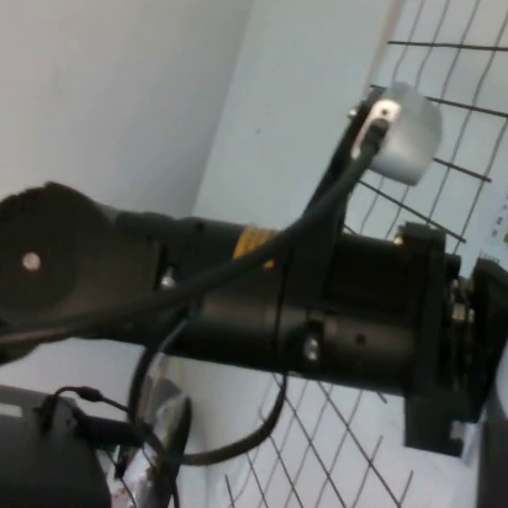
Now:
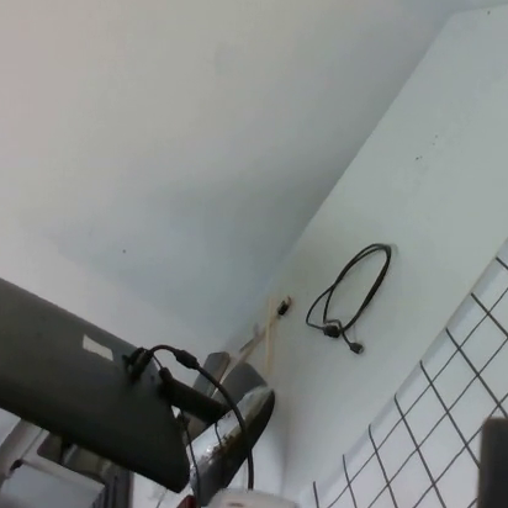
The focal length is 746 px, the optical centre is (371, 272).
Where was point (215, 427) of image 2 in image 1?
[142, 450]
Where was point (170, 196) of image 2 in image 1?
hidden
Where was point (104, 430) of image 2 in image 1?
[12, 487]
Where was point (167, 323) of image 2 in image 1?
[86, 363]
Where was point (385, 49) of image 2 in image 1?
[215, 36]
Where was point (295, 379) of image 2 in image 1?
[202, 381]
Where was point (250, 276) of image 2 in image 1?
hidden
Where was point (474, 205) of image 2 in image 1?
[307, 168]
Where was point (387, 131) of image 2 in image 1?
[235, 116]
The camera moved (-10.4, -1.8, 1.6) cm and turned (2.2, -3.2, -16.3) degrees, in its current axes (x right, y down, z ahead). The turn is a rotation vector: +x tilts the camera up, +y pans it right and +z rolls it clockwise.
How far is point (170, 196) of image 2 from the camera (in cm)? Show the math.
Match in image 1: hidden, so can't triangulate
Depth by eye ≈ 135.7 cm
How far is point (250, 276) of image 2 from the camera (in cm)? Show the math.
Match in image 1: hidden, so can't triangulate
Depth by eye ≈ 144.1 cm
